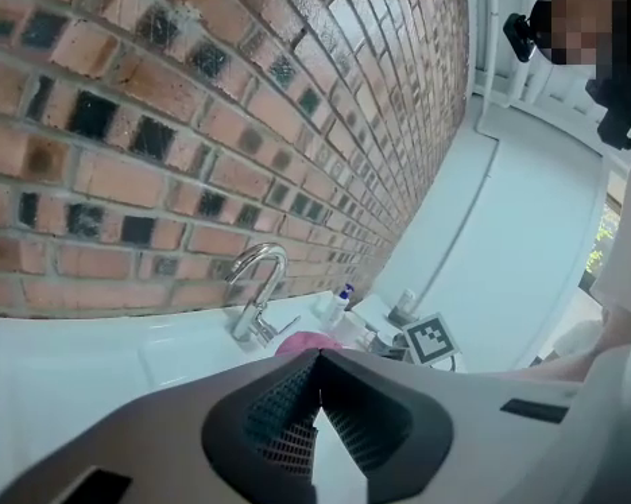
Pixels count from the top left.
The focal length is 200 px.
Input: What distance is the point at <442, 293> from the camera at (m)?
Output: 1.388 meters.
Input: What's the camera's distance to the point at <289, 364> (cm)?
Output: 8.9 centimeters.
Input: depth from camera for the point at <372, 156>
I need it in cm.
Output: 58.1 centimeters.
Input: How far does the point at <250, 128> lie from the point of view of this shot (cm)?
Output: 27.6 centimeters.
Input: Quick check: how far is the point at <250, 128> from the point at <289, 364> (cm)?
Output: 31.9 centimeters.
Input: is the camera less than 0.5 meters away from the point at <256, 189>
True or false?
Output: True.
